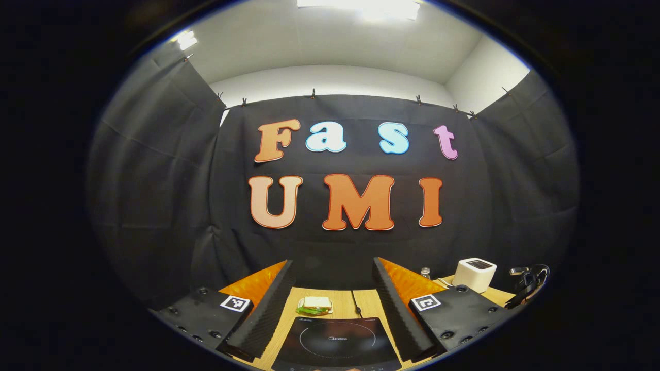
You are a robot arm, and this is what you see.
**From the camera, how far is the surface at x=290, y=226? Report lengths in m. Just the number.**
0.736

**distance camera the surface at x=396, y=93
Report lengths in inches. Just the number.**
65.9

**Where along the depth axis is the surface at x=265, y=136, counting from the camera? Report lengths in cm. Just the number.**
83.4

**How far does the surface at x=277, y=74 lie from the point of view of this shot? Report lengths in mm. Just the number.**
1742

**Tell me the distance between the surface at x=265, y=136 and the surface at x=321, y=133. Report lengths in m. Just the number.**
0.320

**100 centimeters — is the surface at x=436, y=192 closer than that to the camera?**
yes

